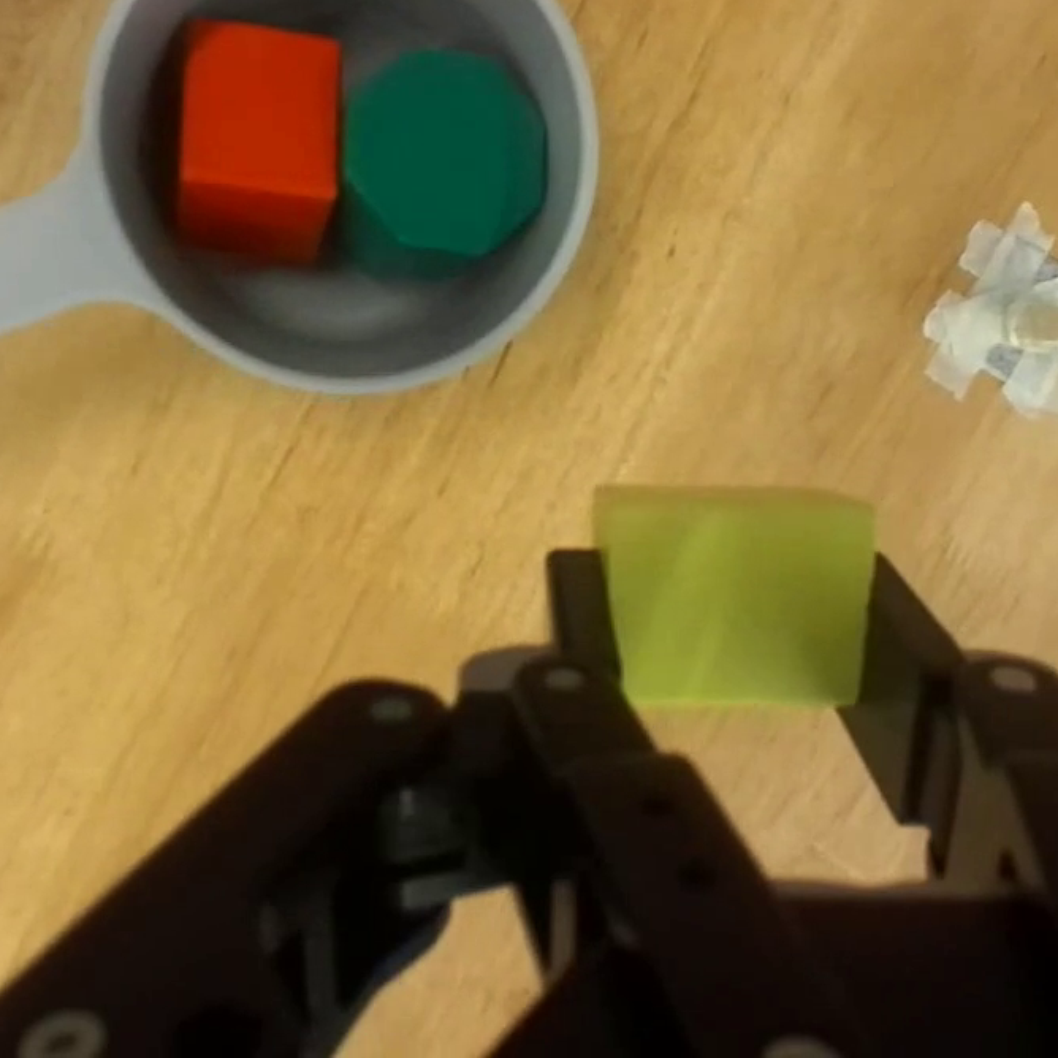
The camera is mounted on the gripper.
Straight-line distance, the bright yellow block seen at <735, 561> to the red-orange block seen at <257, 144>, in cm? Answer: roughly 11.9 centimeters
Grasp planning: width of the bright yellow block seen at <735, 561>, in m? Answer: roughly 0.034 meters
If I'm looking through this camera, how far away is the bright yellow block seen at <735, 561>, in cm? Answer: roughly 15.2 centimeters
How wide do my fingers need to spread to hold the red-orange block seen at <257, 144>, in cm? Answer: roughly 2.8 centimeters
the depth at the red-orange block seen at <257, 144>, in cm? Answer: roughly 20.9 centimeters
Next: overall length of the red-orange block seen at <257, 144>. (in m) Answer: roughly 0.045 meters
